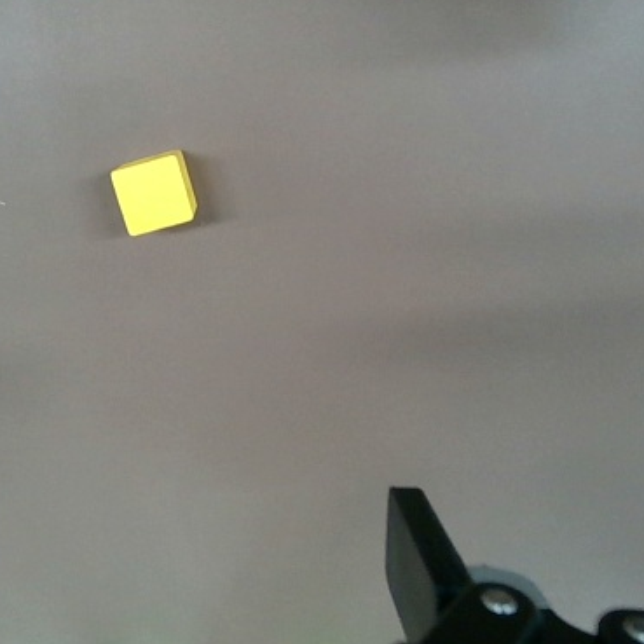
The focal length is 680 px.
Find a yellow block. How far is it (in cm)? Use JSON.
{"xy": [152, 185], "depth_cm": 48.1}
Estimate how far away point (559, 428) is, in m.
0.580
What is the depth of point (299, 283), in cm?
54.9
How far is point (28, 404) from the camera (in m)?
0.575
